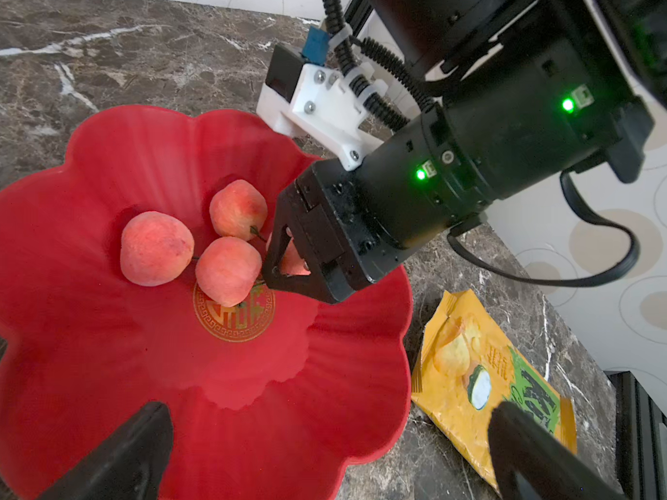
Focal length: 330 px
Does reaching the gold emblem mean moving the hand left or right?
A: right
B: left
B

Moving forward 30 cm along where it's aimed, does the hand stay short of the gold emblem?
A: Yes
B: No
B

